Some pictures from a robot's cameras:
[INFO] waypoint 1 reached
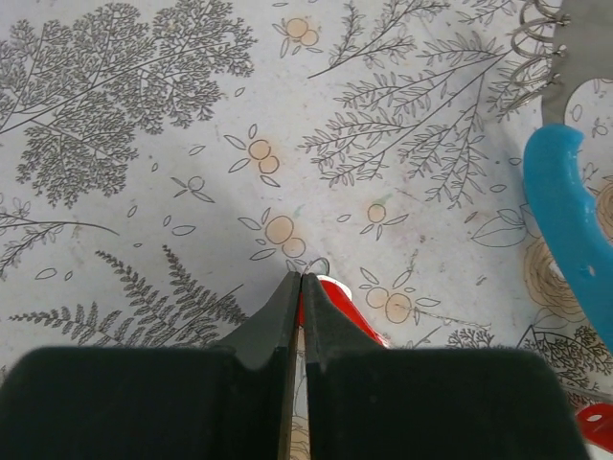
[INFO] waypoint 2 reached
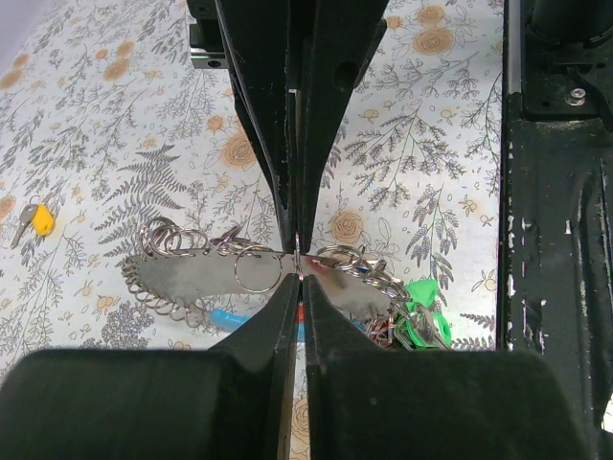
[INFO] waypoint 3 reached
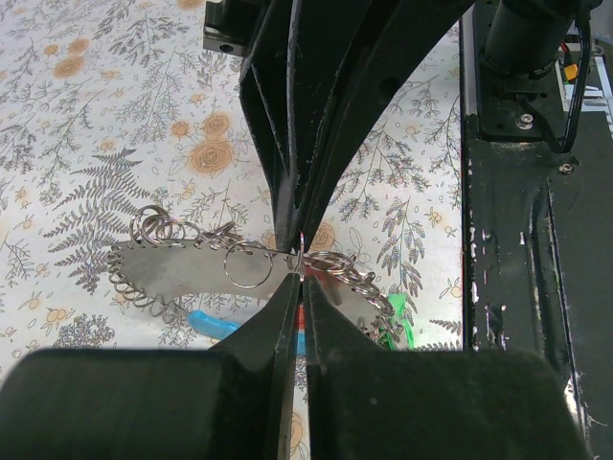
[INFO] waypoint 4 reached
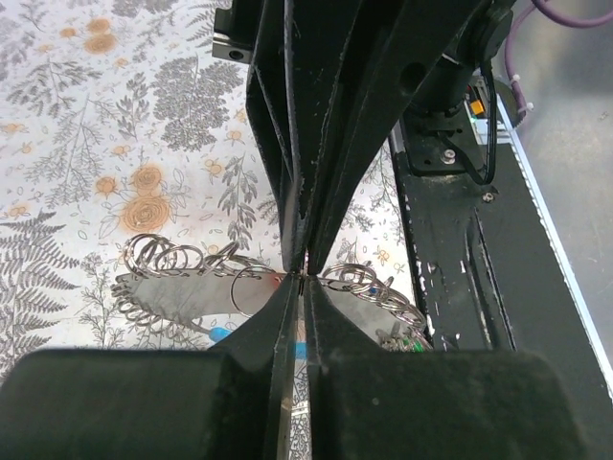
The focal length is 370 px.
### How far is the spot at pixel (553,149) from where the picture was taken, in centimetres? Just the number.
37

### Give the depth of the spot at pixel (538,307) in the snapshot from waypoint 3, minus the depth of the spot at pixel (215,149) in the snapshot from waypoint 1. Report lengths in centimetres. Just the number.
10

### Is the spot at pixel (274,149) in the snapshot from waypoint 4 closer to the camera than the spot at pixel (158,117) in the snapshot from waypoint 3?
Yes.

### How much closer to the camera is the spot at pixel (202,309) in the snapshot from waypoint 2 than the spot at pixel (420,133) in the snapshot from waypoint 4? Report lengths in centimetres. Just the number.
7

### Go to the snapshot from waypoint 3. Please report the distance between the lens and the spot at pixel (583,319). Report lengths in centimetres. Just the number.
25

